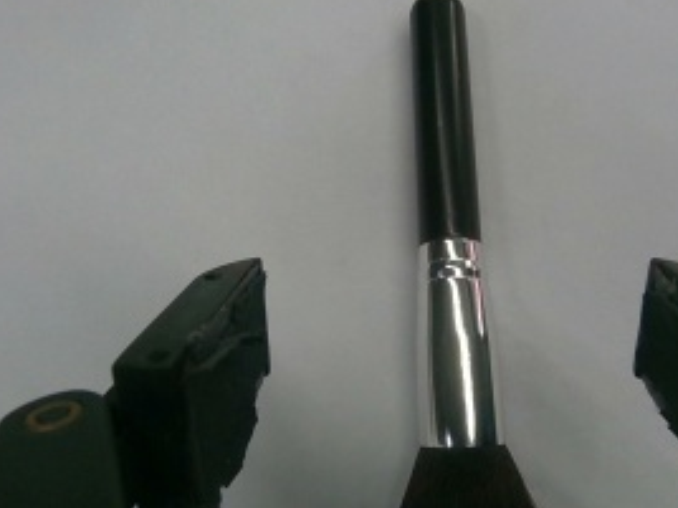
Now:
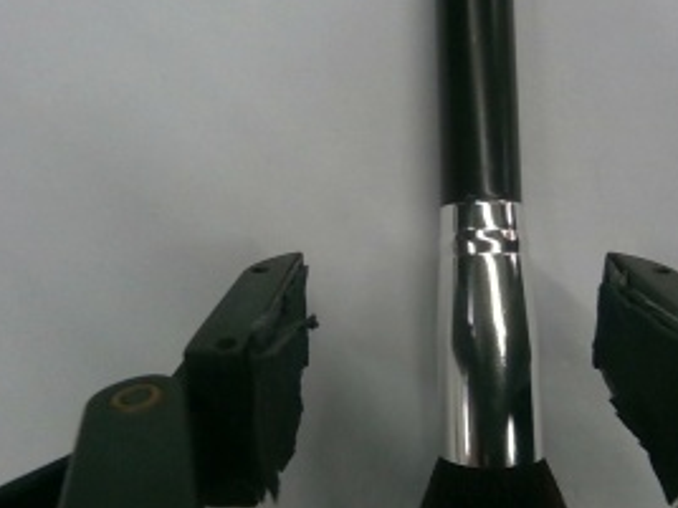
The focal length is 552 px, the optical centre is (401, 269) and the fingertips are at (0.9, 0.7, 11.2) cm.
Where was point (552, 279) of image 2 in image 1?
[510, 307]
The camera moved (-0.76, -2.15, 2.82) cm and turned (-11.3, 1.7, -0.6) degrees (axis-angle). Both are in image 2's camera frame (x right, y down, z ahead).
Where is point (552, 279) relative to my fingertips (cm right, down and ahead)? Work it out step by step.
Same point in image 1: (510, 307)
Lens distortion: small
Corrected for the turn = (510, 307) rotated by (11.3, -1.7, 0.6) degrees = (494, 199)
Disparity in y = 199 − 279 = -80 px
Pixels from centre = 199 − 269 = -70 px
Depth = (focal length × move down − pixels from centre × move ahead) ÷ disparity = (552 × (-2.15) − (-70) × 2.82) ÷ (-80) = (-1186.8 − (-197.4)) ÷ (-80) = -989.4 ÷ (-80) = 12.4 cm
Right of the camera = (x − centre x) × depth ÷ focal length = (552 − 401) × 12.4 ÷ 552 = 3.4 cm
Down from the camera = (y − centre y) × depth ÷ focal length = (279 − 269) × 12.4 ÷ 552 = 0.2 cm
From the fingertips = (right, down, depth) − fingertips = (3.4, 0.2, 12.4) − (0.9, 0.7, 11.2) = (2.5, -0.5, 1.2) cm
Between the fingers? maybe
